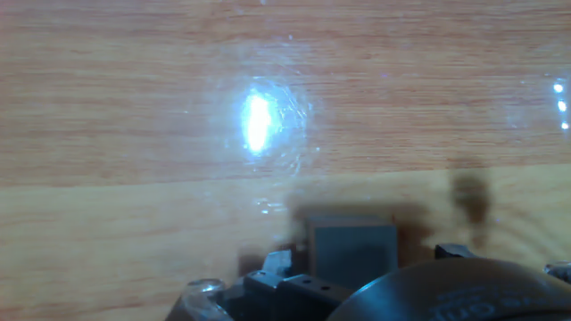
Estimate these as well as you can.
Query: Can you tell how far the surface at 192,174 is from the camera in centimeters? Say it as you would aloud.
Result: Twenty-eight centimetres.
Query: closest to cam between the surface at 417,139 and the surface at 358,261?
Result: The surface at 358,261.
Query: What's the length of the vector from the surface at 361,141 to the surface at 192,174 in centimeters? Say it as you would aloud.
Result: Twelve centimetres.
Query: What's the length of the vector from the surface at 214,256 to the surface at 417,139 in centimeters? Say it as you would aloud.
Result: Seventeen centimetres.
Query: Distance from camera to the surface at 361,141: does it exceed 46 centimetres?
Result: No.
